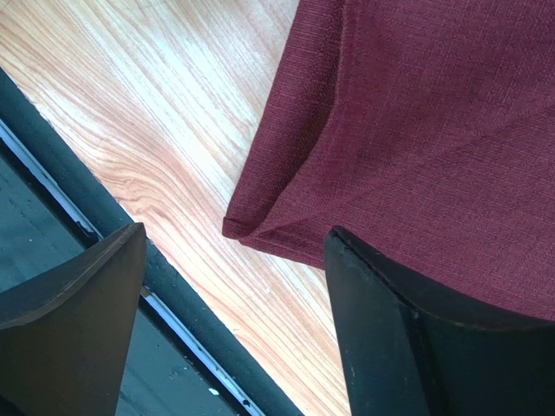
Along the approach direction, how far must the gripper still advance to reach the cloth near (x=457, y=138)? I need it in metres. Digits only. 0.057
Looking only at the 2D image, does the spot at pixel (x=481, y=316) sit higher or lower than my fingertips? lower
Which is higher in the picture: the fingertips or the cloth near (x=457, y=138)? the cloth near (x=457, y=138)
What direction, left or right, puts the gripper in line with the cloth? right
